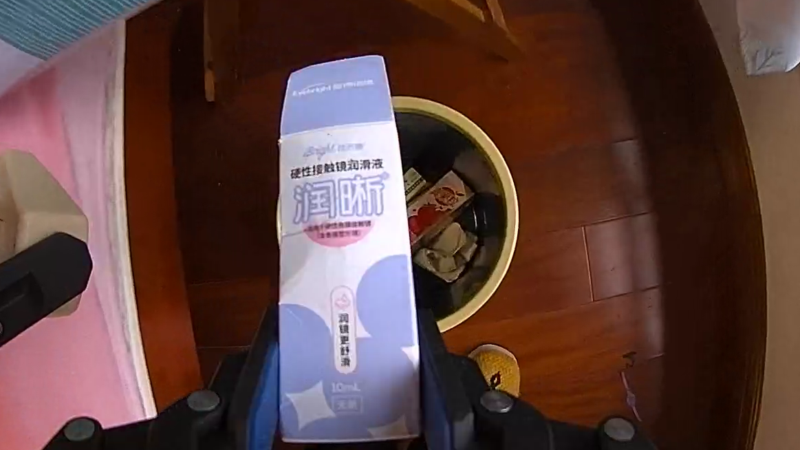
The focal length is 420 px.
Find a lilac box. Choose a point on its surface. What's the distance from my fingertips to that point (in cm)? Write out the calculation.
Where the fingertips would meet: pixel (351, 327), depth ~ 12.9 cm
Lilac box: pixel (348, 334), depth ~ 9.9 cm
Forward = object depth - fingertip depth = 9.9 - 12.9 = -3.0 cm
Right of the fingertips ~ -0.1 cm
Down from the fingertips ~ -0.6 cm
Distance = sqrt(forward**2 + right**2 + down**2) = sqrt((-3.0)**2 + (-0.1)**2 + (-0.6)**2) = 3.1 cm
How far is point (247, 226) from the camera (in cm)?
69.5
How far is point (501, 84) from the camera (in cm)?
60.7
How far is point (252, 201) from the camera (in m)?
0.69
